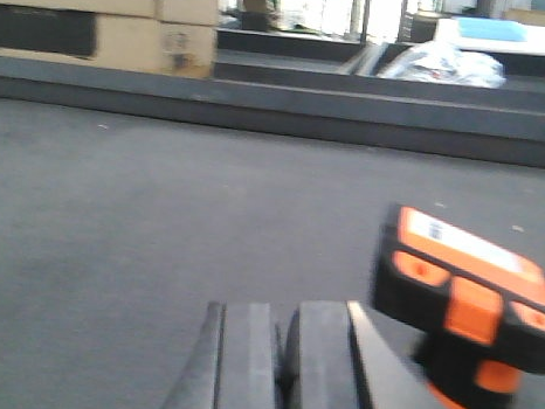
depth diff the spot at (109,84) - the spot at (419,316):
28 in
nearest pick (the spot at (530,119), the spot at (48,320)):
the spot at (48,320)
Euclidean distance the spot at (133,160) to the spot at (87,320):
14 in
